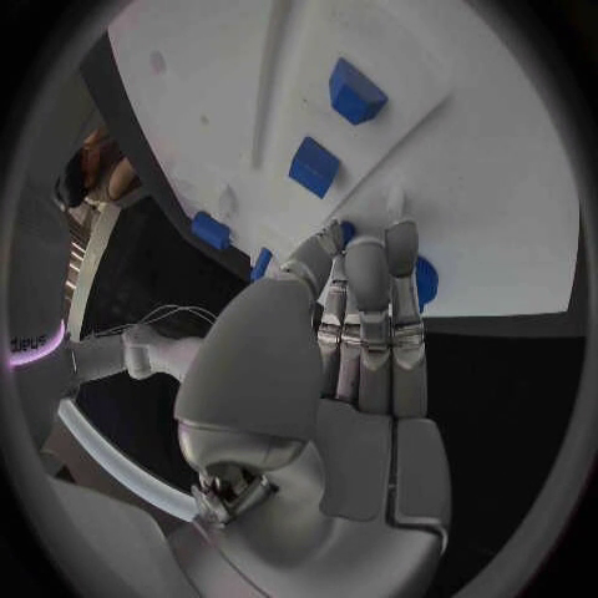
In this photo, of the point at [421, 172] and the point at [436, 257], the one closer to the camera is the point at [421, 172].
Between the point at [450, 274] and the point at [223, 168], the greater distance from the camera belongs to the point at [223, 168].
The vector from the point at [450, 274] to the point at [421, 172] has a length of 8 centimeters.
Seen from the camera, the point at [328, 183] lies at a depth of 7 centimeters.
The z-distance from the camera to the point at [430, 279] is 10 centimeters.
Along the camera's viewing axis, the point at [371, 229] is 11 centimeters out.
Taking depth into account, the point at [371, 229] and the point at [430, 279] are 5 centimeters apart.
